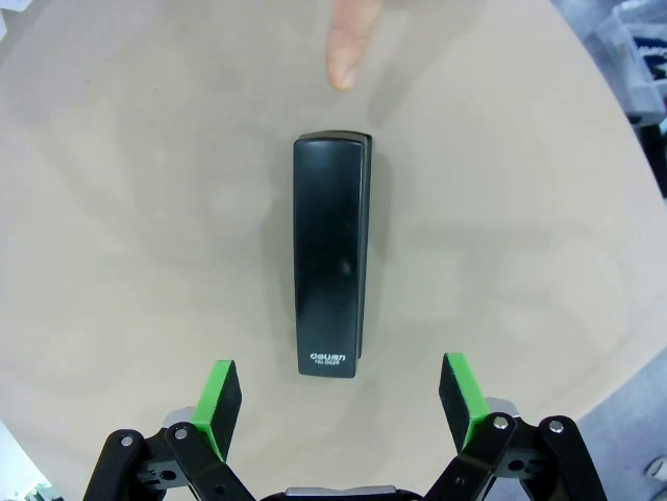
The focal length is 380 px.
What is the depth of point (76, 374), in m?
0.236
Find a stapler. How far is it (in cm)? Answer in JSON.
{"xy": [331, 266], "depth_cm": 15.4}
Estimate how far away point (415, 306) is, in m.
0.203
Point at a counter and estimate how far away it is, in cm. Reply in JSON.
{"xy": [125, 209], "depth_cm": 20.7}
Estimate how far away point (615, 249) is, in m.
0.186
